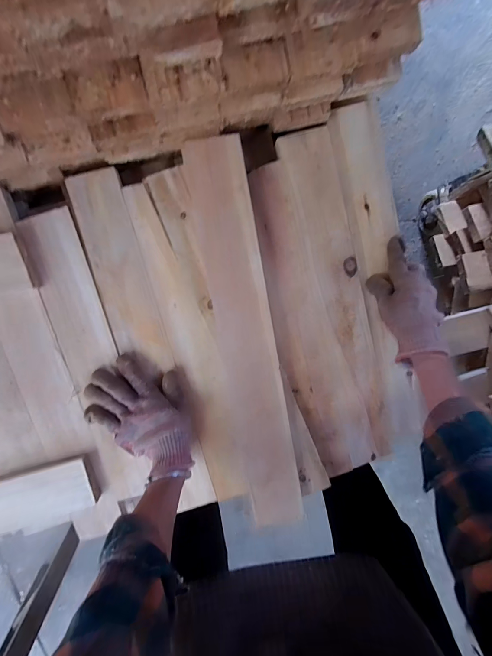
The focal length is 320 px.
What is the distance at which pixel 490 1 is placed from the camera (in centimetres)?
86.3

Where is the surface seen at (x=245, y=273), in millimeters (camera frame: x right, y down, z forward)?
(0, -70, 411)

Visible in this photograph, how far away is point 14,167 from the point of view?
34.7 centimetres

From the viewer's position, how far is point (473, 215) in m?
0.631

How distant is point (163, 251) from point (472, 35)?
1.109m

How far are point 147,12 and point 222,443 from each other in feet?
1.490

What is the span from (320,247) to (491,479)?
1.055 feet

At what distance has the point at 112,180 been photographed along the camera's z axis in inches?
16.25

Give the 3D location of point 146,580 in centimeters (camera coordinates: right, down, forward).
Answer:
(-9.0, 23.0, 28.8)

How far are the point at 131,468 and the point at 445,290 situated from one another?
29.05 inches

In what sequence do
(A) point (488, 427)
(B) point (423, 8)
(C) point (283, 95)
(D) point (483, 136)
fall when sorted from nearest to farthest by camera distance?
(A) point (488, 427) → (C) point (283, 95) → (D) point (483, 136) → (B) point (423, 8)

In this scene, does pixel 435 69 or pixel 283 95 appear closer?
pixel 283 95

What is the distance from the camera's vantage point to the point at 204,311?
1.407ft

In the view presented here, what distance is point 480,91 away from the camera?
34.84 inches

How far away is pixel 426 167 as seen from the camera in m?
0.906

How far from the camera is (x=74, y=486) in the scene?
1.486 feet

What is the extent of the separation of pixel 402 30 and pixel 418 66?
0.745m

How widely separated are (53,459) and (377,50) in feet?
2.131

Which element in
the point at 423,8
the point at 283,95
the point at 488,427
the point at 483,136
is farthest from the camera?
the point at 423,8

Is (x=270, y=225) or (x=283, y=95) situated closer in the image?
(x=283, y=95)

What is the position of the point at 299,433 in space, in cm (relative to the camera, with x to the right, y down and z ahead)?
(7.9, 15.5, 46.6)

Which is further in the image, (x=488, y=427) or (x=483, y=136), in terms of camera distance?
(x=483, y=136)

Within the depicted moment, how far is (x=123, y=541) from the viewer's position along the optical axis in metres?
0.303
